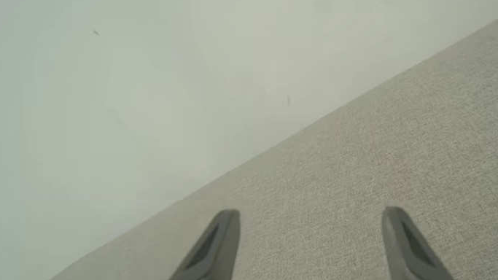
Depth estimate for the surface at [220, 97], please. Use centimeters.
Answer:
64.5
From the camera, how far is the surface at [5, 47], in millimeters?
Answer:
676
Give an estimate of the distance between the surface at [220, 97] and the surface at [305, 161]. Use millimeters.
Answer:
315
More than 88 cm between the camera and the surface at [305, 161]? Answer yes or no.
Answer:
no
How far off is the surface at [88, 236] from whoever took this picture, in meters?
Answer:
0.838
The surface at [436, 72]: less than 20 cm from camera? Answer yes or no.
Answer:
no
